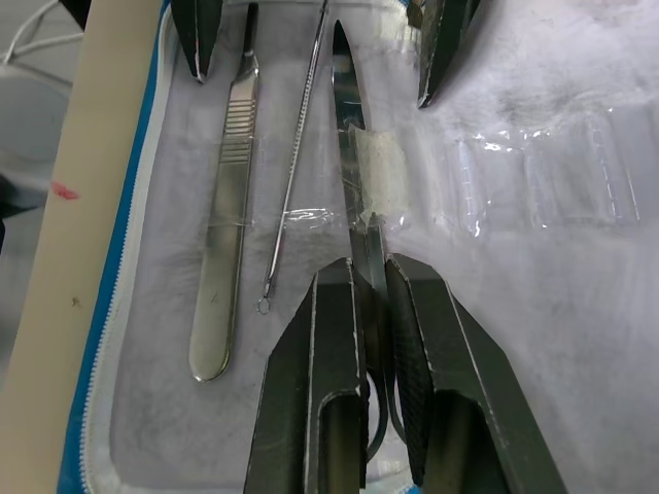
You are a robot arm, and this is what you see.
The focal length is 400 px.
Compute the depth of the spot at pixel x=483, y=160 in camera coordinates. (in cm) No need to be exact. Leave out the unit.

12

What distance is the flat scalpel handle at x=228, y=196 from the camera at (cm)? No need to be exact. Leave out the unit.

12

distance camera the spot at pixel x=425, y=216
(in cm) No need to be exact. Leave out the unit.

12

